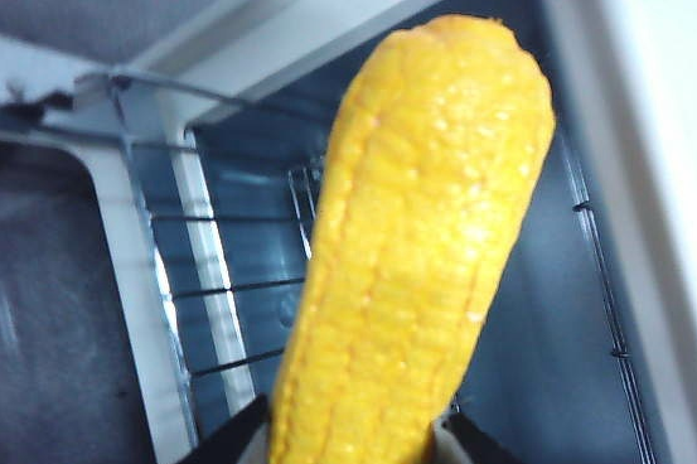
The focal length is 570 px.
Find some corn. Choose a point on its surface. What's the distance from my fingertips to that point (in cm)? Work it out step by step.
Where the fingertips would meet: pixel (349, 409), depth: about 13.4 cm
Corn: pixel (406, 288), depth: about 10.0 cm
Forward = object depth - fingertip depth = 10.0 - 13.4 = -3.4 cm
Right of the fingertips: about 1.0 cm
Down from the fingertips: about -2.8 cm
Total distance = sqrt(forward^2 + right^2 + down^2) = sqrt((-3.4)^2 + 1.0^2 + (-2.8)^2) = 4.5 cm
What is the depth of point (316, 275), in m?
0.102
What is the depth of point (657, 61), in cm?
13.6
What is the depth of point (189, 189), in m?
0.225
